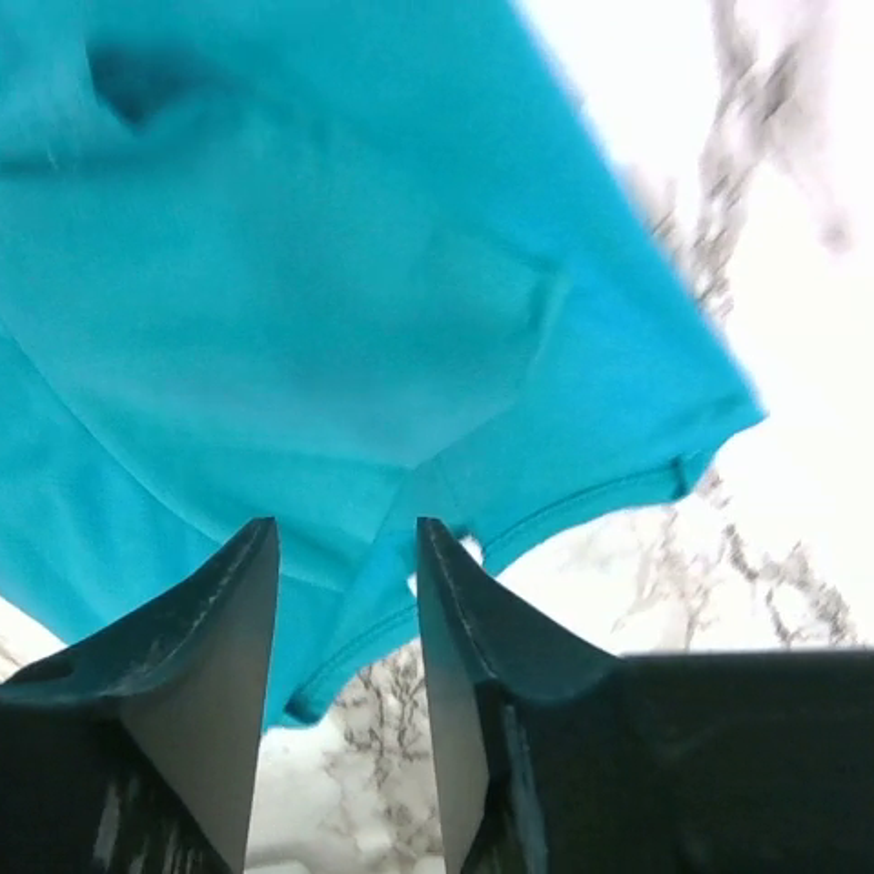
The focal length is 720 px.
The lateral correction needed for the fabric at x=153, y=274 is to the left.
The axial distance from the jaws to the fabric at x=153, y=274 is 7.4 cm.
